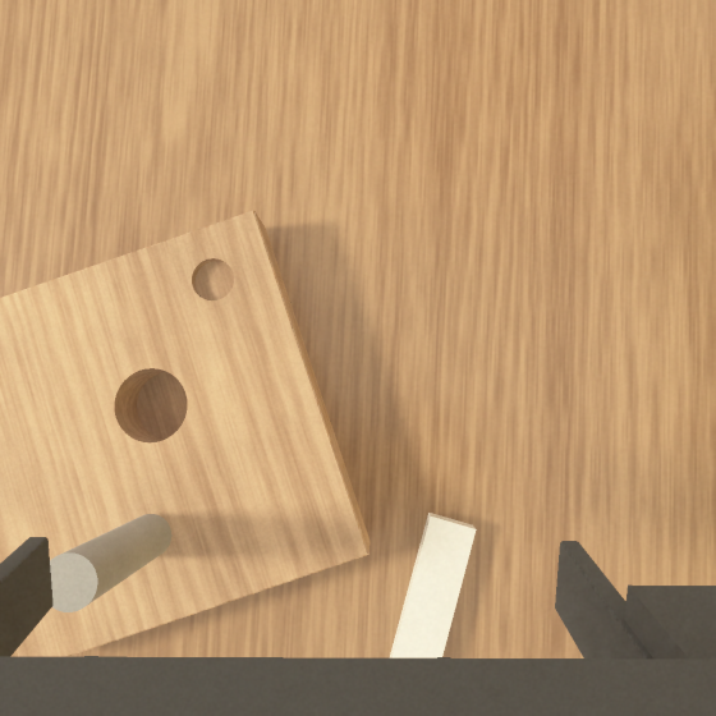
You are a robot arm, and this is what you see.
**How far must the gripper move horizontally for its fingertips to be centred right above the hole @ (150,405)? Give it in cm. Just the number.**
7

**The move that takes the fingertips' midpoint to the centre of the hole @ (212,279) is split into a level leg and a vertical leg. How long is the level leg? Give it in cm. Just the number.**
8

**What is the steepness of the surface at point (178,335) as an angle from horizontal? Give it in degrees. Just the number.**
0

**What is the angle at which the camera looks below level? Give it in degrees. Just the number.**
85

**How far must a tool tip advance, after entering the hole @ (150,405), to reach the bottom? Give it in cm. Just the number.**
2

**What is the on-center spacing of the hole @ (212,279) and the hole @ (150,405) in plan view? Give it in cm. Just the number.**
5

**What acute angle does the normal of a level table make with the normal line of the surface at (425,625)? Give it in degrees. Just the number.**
0

